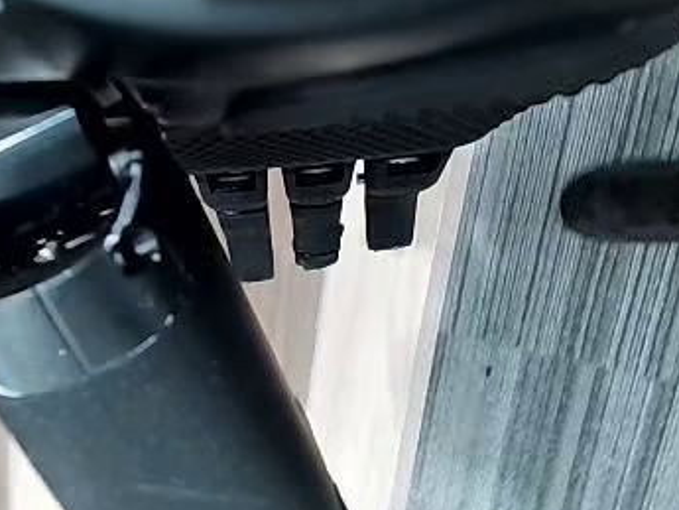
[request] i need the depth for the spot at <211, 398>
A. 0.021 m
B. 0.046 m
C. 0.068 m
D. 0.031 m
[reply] C. 0.068 m
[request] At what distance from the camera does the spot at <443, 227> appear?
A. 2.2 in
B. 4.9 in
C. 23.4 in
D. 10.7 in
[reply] C. 23.4 in
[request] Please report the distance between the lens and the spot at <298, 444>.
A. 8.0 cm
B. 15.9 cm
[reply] A. 8.0 cm
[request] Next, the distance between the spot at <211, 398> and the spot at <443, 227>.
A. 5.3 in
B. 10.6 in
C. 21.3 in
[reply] C. 21.3 in
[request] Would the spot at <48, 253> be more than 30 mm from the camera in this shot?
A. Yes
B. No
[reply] A. Yes
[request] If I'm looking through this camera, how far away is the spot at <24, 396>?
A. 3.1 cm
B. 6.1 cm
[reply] B. 6.1 cm
